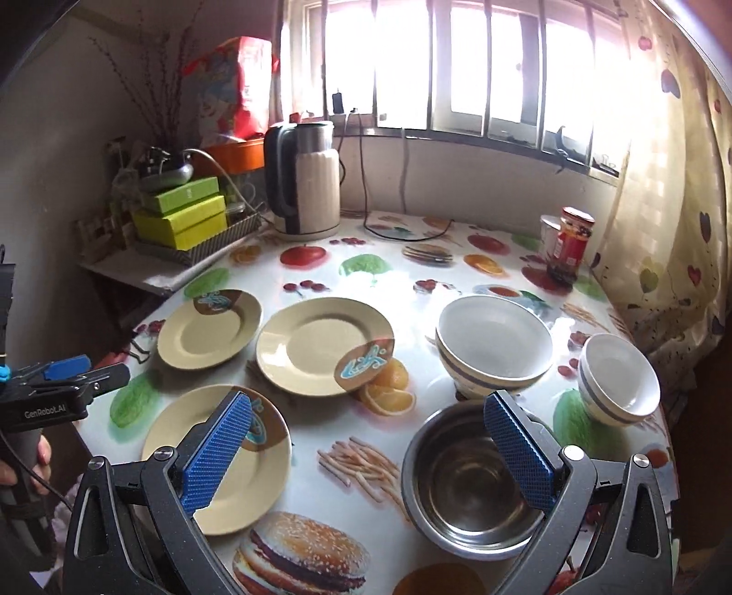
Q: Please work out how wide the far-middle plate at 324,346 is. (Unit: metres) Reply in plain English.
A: I'd say 0.144m.
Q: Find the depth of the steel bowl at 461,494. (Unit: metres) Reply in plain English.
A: 0.175m from the camera.
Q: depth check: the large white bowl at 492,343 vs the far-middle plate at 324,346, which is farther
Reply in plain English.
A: The more distant is the far-middle plate.
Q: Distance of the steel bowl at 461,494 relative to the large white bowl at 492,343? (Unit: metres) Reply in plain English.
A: ~0.147m
